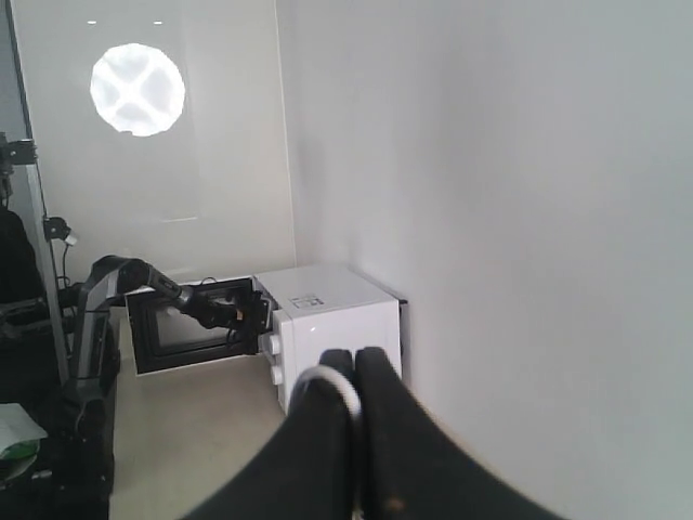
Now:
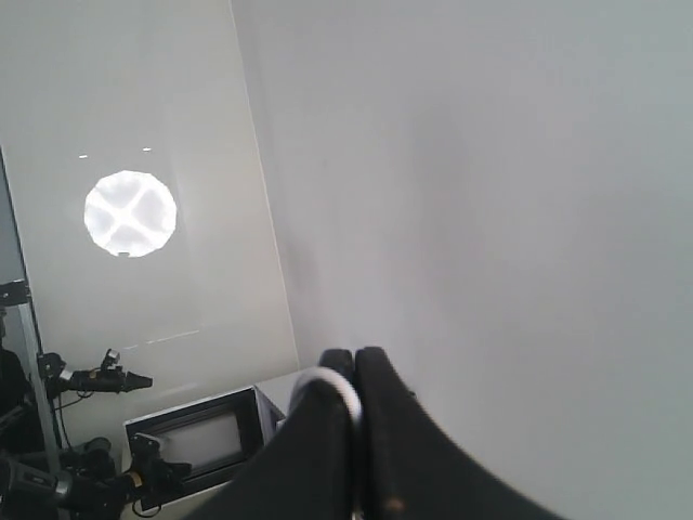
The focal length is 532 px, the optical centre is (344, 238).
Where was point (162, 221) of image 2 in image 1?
[170, 103]
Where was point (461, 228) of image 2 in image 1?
[480, 140]
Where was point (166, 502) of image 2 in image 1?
[160, 369]
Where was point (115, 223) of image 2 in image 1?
[121, 98]
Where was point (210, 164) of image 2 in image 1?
[223, 46]
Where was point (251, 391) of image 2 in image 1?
[249, 280]
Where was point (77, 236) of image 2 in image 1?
[82, 107]
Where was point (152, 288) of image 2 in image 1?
[155, 170]
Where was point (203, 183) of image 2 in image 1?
[214, 66]
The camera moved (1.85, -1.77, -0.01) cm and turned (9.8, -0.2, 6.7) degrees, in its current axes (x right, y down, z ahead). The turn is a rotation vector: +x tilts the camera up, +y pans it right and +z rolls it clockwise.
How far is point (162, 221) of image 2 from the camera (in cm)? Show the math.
Match in image 1: (170, 103)
Lens distortion: small
Without the rotation = (170, 103) rotated by (-9.8, 0.2, -6.7) degrees = (167, 217)
Disparity in x = 167 - 162 = 5 px, too small to triangulate
Estimated depth ≈ 200.4 cm
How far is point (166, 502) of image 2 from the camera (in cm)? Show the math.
Match in image 1: (160, 369)
Lens distortion: small
Without the rotation = (160, 369) rotated by (-9.8, 0.2, -6.7) degrees = (174, 493)
Disparity in y = 493 - 502 = -9 px, too small to triangulate
Estimated depth ≈ 144.7 cm
